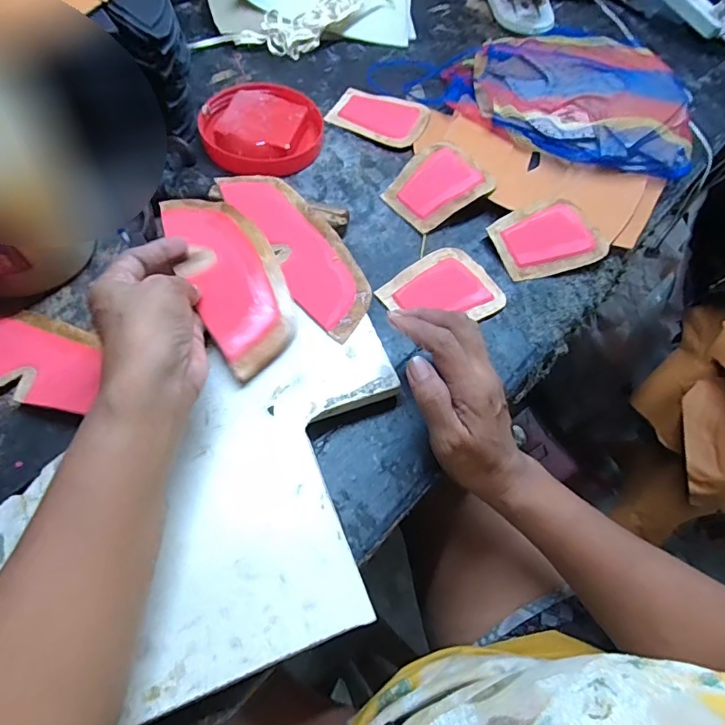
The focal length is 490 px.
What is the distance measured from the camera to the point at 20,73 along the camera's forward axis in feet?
1.143

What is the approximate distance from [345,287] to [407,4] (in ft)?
1.576

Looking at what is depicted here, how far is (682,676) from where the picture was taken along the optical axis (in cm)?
19.1

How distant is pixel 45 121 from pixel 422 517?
0.423m

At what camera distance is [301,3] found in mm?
602

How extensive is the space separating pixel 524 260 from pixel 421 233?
10.1 centimetres

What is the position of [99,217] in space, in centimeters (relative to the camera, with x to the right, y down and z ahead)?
(-22.4, -12.4, 43.3)

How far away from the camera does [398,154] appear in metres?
0.528

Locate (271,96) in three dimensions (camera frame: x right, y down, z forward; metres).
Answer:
(-0.093, -0.274, 0.521)

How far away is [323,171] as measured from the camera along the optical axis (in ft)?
1.673

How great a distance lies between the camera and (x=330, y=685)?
89.6cm

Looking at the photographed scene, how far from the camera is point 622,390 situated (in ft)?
3.727

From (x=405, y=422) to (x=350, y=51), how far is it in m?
0.499

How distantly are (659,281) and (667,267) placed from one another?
0.103 feet

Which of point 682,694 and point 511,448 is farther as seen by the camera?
point 511,448

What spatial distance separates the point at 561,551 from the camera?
1.077 feet

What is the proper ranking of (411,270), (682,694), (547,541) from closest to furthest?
1. (682,694)
2. (547,541)
3. (411,270)

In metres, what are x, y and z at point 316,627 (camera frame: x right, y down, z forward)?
(-0.026, 0.152, 0.278)

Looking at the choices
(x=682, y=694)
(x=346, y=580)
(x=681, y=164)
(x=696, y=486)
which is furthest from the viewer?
(x=696, y=486)

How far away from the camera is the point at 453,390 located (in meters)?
0.316

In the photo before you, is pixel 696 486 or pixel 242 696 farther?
pixel 696 486

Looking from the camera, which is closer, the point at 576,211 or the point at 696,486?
the point at 576,211

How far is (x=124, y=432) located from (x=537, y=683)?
22.6 centimetres
